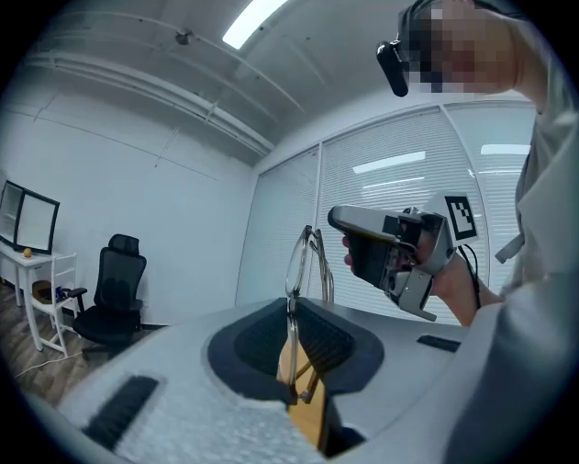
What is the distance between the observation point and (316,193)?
113.1 cm

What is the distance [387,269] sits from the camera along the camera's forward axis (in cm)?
15.5

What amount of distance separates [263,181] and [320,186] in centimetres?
99.5

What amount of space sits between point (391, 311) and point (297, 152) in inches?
64.62

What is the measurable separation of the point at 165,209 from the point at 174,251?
1.695ft

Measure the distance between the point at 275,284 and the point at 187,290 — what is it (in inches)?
45.76

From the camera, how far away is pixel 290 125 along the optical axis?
1.747 m

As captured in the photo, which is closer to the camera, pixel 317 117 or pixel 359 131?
pixel 359 131

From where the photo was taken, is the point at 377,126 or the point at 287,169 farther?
the point at 287,169

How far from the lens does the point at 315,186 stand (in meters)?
1.178

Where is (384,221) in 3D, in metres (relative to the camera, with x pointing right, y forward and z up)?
(0.103, 0.132, 0.011)

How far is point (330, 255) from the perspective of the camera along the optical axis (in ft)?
3.104

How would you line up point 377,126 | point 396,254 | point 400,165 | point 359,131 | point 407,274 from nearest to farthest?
point 407,274
point 396,254
point 400,165
point 377,126
point 359,131

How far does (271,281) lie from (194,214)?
126.4 centimetres

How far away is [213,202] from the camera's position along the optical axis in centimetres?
171.7

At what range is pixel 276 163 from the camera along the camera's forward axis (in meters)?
1.666

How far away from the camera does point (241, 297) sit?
158.5 cm

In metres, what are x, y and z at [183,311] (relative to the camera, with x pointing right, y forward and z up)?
(-1.318, 1.336, -0.984)

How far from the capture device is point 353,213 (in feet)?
0.484

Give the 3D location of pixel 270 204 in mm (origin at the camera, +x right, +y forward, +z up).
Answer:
(-226, 1593, 323)

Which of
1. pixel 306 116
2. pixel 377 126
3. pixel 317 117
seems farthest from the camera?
pixel 306 116

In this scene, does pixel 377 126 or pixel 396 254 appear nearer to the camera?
pixel 396 254

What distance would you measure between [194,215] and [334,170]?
167.4cm
